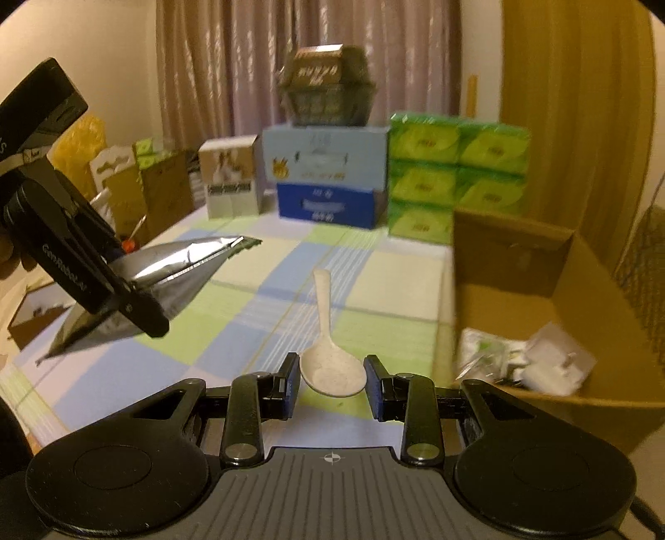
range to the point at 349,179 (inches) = 23.6
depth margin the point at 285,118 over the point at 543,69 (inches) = 39.4
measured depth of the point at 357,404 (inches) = 12.0
